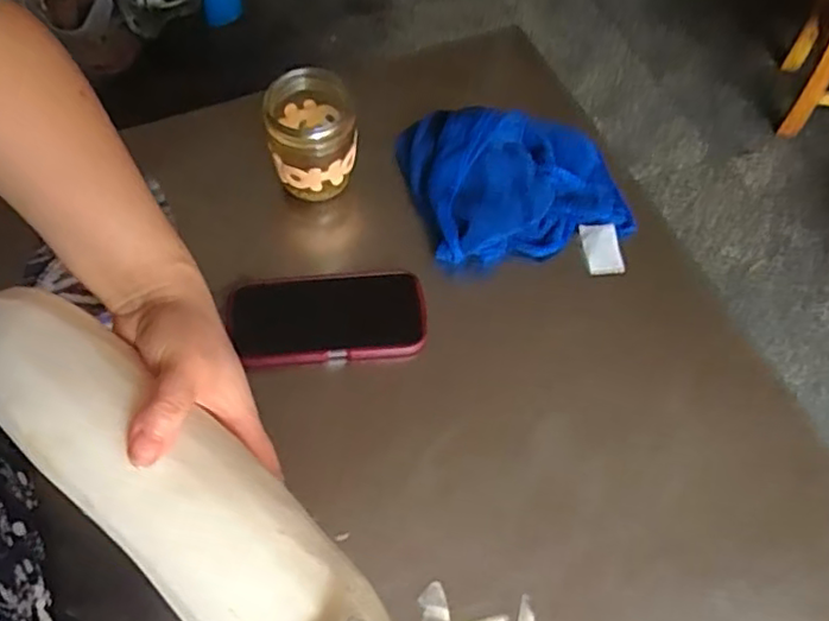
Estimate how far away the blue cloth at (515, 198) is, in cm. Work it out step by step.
Edges: (407, 187), (619, 189)
Actual span ≈ 19.6 cm
Span in the image = √((619 − 407)² + (189 − 187)²) = 212 px
Focal length ≈ 700 px
Distance from the camera = focal length × actual span ÷ span in the image = 700 × 19.6 ÷ 212 = 64.7 cm
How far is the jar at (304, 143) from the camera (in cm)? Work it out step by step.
Edges: (310, 67), (310, 202)
Actual span ≈ 12.2 cm
Span in the image = 202 − 67 = 135 px
Distance from the camera = focal length × actual span ÷ span in the image = 700 × 12.2 ÷ 135 = 63.3 cm
